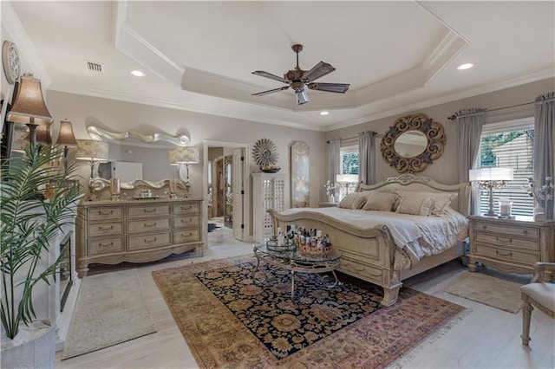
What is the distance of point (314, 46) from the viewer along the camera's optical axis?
10.7 ft

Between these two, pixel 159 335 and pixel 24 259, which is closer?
pixel 24 259

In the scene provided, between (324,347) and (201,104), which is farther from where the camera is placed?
(201,104)

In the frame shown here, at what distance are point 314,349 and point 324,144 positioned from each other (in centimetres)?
543

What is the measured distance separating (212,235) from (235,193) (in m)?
1.42

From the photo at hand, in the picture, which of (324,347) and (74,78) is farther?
(74,78)

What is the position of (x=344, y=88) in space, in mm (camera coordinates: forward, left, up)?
(3221, -824, 1175)

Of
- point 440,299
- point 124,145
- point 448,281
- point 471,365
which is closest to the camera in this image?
point 471,365

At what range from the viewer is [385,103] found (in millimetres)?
4793

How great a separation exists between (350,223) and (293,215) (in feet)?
3.68

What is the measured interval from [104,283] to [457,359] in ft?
12.5

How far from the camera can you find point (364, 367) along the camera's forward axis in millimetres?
1819

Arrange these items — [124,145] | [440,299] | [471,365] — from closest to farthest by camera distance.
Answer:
[471,365], [440,299], [124,145]

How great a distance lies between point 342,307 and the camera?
8.68 ft

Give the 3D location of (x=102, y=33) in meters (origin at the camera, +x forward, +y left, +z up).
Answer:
(2.59, 1.72, 1.49)

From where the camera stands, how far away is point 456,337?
2152mm

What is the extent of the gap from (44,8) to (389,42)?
3.49 m

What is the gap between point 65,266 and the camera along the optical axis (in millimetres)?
2664

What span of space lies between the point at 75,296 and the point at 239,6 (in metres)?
3.52

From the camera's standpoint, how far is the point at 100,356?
198 cm

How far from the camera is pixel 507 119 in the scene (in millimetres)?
3777

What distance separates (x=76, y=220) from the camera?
139 inches

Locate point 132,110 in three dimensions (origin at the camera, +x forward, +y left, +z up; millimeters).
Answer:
(4336, 2397, 1224)
